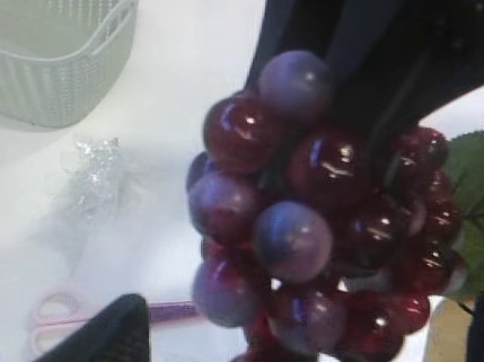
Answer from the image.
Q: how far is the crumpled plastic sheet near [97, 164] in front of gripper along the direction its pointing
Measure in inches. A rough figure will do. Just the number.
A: 13
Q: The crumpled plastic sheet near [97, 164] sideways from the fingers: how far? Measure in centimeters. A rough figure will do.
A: 17 to the left
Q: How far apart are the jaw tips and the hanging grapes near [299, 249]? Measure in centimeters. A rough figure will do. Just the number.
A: 2
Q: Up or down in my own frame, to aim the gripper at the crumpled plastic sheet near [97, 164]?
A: down
